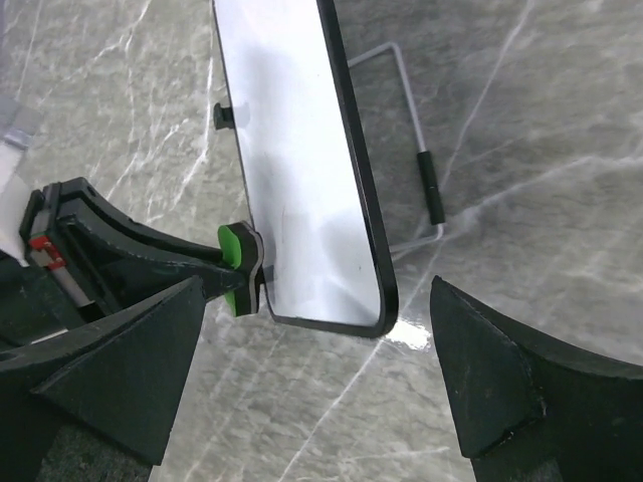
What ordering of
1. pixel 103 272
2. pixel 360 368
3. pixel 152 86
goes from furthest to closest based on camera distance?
1. pixel 152 86
2. pixel 360 368
3. pixel 103 272

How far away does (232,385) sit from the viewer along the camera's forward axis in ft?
1.281

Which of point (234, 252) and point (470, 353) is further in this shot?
point (234, 252)

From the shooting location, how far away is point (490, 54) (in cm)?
26.1

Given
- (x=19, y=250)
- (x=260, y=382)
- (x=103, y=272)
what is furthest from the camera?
(x=260, y=382)

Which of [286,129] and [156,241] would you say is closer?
[286,129]

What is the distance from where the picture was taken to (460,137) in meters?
0.273

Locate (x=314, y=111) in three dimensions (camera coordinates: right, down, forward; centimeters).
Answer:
(-0.7, -5.6, 17.5)

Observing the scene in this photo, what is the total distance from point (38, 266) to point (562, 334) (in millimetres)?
299

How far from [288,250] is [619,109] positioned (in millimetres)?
211

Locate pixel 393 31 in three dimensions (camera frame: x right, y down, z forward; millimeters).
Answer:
(48, -155, 294)

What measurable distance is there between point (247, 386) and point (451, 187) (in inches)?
10.42

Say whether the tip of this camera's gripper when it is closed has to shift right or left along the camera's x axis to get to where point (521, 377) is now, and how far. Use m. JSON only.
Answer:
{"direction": "right", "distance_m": 0.043}

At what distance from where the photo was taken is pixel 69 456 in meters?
0.076

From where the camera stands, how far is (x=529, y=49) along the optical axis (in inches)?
9.81

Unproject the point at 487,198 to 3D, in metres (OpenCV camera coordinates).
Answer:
(0.107, -0.028, 0.266)

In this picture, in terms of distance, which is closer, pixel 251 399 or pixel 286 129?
pixel 286 129

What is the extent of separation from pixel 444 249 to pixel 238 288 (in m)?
0.150

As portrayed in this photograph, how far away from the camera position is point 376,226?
5.71 inches

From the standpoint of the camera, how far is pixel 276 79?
21.4 cm

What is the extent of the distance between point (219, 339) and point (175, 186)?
168 mm

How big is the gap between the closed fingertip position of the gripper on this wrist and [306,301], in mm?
74

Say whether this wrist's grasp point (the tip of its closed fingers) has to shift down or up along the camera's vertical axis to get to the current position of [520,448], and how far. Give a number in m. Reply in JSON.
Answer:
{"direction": "down", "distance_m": 0.023}

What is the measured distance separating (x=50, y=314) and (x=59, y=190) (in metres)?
0.070

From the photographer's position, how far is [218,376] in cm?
40.0

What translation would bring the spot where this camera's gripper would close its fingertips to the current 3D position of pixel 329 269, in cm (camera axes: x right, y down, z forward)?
(0.5, -0.4, 3.6)

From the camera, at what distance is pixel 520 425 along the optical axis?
0.077 m
